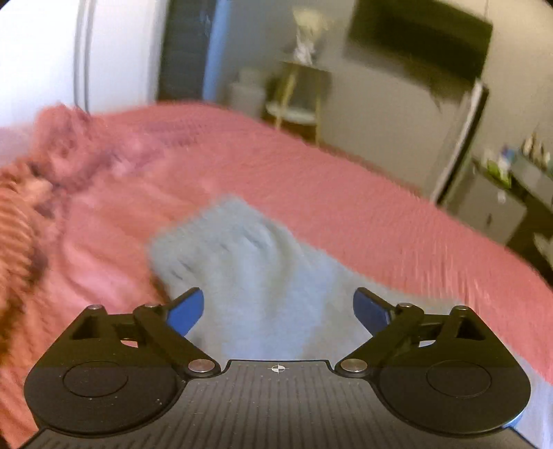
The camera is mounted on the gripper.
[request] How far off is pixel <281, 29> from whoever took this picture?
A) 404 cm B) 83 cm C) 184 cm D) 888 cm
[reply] C
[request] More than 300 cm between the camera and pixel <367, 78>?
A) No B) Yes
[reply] A
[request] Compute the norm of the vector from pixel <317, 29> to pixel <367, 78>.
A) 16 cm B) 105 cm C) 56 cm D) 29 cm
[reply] C
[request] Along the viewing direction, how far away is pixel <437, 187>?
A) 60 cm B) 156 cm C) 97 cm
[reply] B
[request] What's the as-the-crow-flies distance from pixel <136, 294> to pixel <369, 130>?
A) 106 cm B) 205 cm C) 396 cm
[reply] B
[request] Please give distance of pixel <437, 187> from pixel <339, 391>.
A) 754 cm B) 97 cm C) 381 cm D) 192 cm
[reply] D
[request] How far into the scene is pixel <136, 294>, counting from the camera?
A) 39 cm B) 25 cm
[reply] B
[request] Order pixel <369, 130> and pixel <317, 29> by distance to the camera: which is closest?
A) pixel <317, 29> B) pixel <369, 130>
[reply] A
